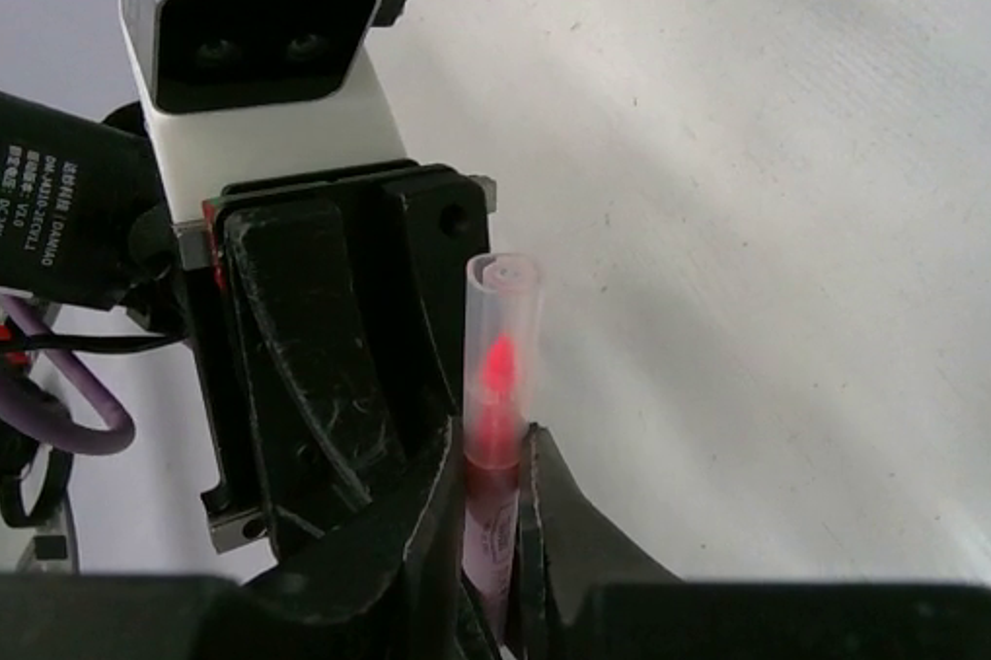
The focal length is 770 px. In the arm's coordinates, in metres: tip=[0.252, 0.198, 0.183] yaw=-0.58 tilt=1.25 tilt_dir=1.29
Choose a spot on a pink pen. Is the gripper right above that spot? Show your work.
Pink pen: pixel (505, 281)
Spot straight below the gripper: (827, 490)
Error right in the image: about 0.023 m (as if seen from straight overhead; perspective puts the point's pixel left of the landing spot)
Error up in the image: about 0.022 m
Image right, in the arm's axes = (cos(yaw), sin(yaw)) = (cos(-0.58), sin(-0.58)) = (0.836, -0.548)
Image up, in the arm's axes = (-sin(yaw), cos(yaw)) = (0.548, 0.836)
Move = error right * image right + error up * image up = 0.023 * (0.836, -0.548) + 0.022 * (0.548, 0.836) = (0.031, 0.006) m
Target = tip + move = (0.252, 0.198) + (0.031, 0.006) = (0.283, 0.204) m
Distance to move = sqrt(0.031^2 + 0.006^2) = 0.032 m
Lined up (within 0.02 m)? 0.032 >= 0.02, so no
